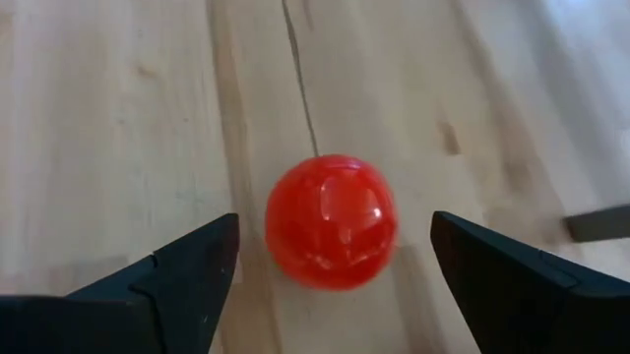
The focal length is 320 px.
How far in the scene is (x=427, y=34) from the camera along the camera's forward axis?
0.679 ft

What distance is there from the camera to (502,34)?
224mm

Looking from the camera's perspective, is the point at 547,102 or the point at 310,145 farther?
the point at 547,102

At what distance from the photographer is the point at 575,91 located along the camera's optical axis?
22.4cm

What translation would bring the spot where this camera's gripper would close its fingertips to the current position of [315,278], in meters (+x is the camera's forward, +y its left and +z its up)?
(0.001, 0.010, -0.017)

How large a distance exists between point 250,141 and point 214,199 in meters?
0.033

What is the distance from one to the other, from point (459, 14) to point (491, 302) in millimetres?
210

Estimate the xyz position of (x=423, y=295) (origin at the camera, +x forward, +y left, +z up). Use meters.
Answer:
(0.154, -0.053, -0.058)

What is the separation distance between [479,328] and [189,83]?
0.512ft

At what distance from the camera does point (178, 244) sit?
0.080 m

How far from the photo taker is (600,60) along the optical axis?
9.49 inches

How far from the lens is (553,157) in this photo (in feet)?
0.657

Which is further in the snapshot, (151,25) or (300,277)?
(151,25)

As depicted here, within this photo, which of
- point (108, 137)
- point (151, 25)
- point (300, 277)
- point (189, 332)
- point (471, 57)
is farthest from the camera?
point (471, 57)

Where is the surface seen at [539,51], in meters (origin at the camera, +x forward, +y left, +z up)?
(0.228, -0.163, 0.089)

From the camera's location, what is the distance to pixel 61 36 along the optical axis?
5.96 inches

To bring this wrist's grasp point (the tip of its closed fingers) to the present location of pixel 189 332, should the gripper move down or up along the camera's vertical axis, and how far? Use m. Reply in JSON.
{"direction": "down", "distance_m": 0.017}

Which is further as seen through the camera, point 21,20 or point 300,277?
point 21,20

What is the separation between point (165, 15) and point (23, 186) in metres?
0.105

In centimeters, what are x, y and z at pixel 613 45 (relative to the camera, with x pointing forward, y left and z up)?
(25.0, -23.6, 10.2)

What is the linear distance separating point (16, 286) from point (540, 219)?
0.252 m

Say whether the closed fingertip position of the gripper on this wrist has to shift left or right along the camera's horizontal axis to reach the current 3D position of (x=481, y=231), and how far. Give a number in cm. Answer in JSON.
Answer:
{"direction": "right", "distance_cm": 3.6}

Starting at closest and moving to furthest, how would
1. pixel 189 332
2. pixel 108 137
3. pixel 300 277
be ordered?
pixel 189 332 → pixel 300 277 → pixel 108 137

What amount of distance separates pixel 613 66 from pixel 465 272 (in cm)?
26.7

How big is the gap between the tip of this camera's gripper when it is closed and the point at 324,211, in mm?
9

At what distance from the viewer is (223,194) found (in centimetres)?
14.7

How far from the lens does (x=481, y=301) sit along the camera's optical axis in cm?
8.1
